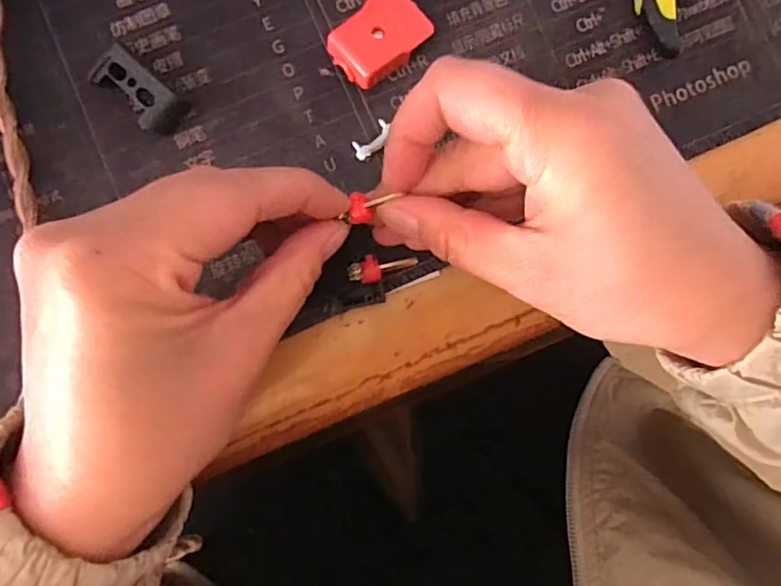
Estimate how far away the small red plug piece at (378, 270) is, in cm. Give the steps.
Endpoints: (355, 282), (413, 257)
Real span ≈ 2.6 cm
Span in the image = sqrt((413 - 355)^2 + (282 - 257)^2) = 63 px
Focal length ≈ 580 px
Distance = focal length * real span / span in the image = 580 * 2.6 / 63 = 23.9 cm
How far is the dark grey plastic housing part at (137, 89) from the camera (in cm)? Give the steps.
Endpoints: (99, 59), (177, 126)
Real span ≈ 4.3 cm
Span in the image = sqrt((177 - 99)^2 + (126 - 59)^2) = 103 px
Distance = focal length * real span / span in the image = 580 * 4.3 / 103 = 24.2 cm
